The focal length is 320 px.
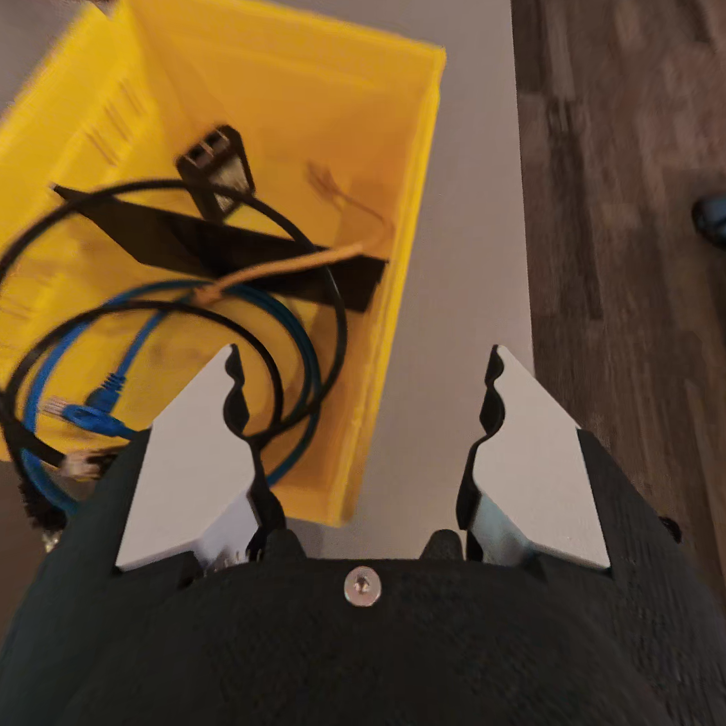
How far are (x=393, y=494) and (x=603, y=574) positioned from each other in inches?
7.03

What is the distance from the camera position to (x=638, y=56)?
1.429 meters

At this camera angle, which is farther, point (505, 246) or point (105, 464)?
point (505, 246)

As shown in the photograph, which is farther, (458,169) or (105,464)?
(458,169)

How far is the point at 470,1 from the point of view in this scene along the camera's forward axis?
38.8 centimetres

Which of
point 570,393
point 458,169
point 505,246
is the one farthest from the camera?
point 570,393

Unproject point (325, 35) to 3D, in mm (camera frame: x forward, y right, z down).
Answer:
(204, -23, -208)

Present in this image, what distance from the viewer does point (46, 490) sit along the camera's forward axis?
0.154 metres

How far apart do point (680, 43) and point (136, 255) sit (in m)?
2.509

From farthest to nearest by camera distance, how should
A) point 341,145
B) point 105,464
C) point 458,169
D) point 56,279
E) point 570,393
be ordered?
point 570,393 → point 458,169 → point 341,145 → point 56,279 → point 105,464

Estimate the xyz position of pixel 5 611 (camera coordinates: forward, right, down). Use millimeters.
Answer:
(186, -210, 147)

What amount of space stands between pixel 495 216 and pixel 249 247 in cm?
23.2

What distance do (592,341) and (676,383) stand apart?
290 mm

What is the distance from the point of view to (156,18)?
0.695ft

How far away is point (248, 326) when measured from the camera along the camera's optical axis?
0.247 meters

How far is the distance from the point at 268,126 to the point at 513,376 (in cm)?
28.6

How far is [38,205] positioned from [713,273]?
1.743m

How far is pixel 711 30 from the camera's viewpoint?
153.0cm

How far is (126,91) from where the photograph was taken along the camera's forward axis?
0.704ft

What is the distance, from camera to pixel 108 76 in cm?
20.1

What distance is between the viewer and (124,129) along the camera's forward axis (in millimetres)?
218

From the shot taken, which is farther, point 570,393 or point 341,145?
point 570,393

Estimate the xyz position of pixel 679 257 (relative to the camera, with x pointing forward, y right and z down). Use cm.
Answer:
(113.3, 114.8, -38.1)
